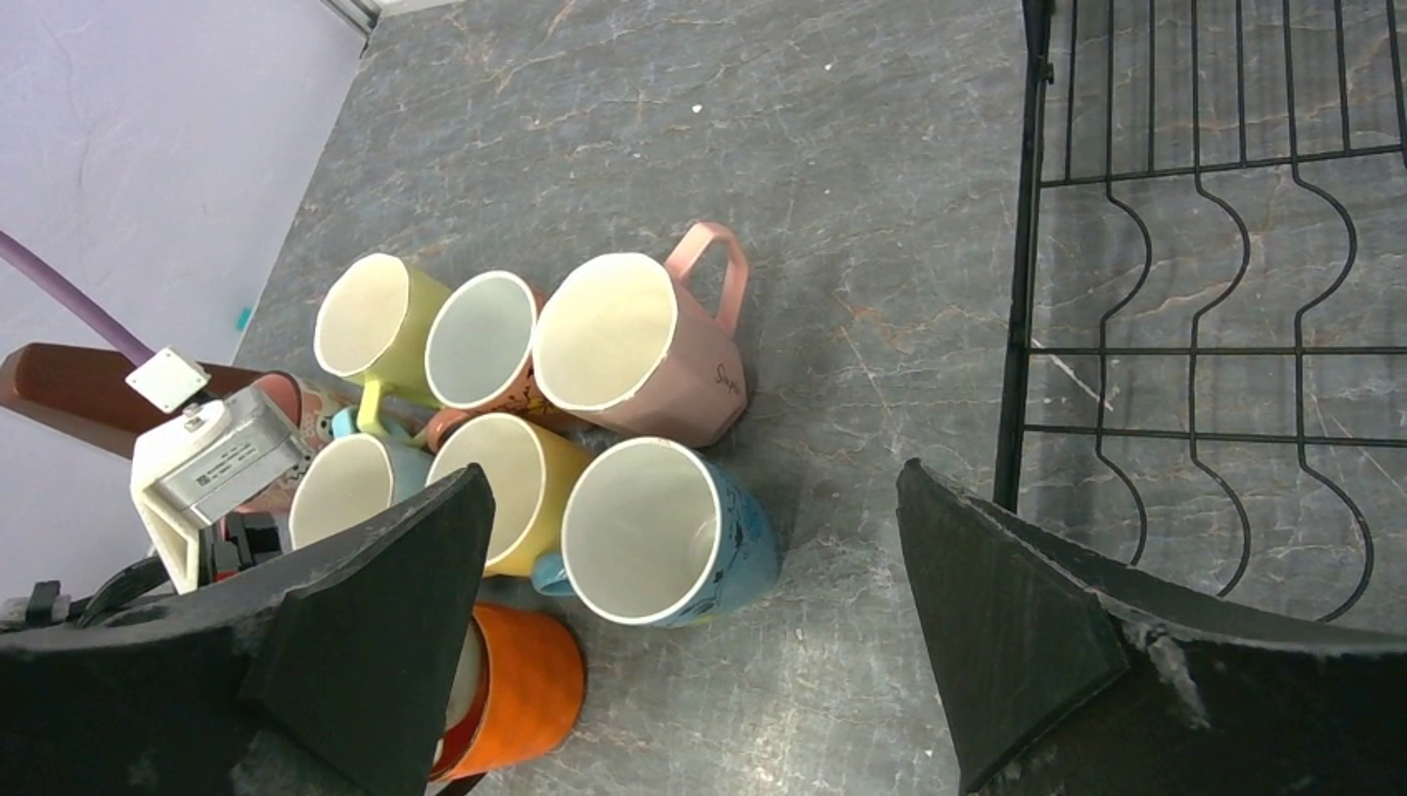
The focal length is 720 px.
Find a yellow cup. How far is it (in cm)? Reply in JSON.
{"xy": [384, 302], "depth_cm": 43.8}
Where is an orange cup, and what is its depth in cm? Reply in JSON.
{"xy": [535, 670], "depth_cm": 38.0}
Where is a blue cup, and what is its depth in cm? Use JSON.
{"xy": [666, 559], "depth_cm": 36.3}
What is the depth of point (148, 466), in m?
0.23
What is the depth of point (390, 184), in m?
0.67
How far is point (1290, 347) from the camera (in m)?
0.31
